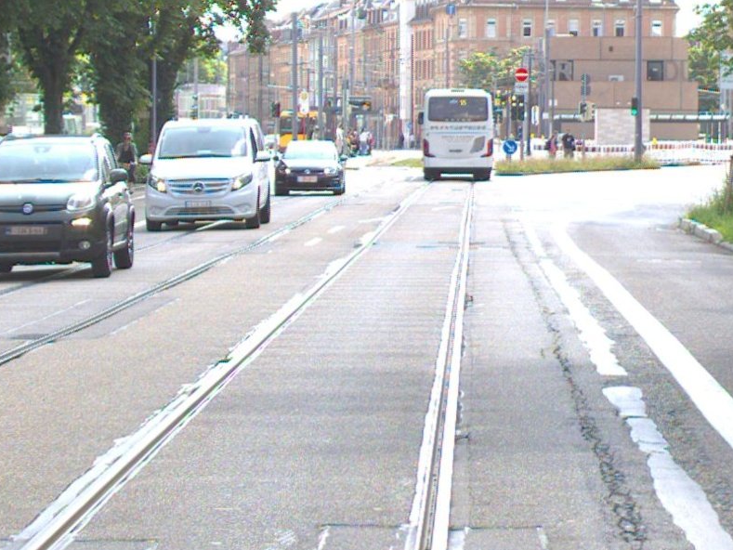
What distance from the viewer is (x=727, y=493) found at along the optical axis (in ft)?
44.7

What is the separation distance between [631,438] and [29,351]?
293 inches

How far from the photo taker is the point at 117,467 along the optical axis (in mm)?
14682

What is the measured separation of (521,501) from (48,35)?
196 ft

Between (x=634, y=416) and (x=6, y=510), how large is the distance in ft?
17.4

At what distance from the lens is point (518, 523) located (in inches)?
498

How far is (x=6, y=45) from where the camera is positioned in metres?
70.4

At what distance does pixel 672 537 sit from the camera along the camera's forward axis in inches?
478

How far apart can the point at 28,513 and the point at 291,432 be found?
3.61 meters

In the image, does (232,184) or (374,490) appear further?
(232,184)

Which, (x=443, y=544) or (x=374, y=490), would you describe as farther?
(x=374, y=490)

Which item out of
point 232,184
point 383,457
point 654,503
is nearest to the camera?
point 654,503

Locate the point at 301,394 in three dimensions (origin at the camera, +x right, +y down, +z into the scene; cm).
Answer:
(-38, 69, 1876)

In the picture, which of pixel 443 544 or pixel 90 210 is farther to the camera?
pixel 90 210

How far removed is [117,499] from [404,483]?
4.22 feet

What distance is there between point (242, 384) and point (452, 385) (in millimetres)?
1377

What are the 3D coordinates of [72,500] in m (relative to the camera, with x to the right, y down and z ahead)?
(-1.22, 0.93, 13.31)

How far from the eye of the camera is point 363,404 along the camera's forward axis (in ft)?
59.4

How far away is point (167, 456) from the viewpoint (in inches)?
610

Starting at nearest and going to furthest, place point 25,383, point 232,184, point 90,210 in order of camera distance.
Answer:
point 25,383
point 90,210
point 232,184

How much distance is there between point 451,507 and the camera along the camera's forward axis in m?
13.4

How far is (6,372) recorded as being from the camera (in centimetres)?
2050

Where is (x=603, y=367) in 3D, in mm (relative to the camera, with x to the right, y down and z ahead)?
(1540, 598, 20716)
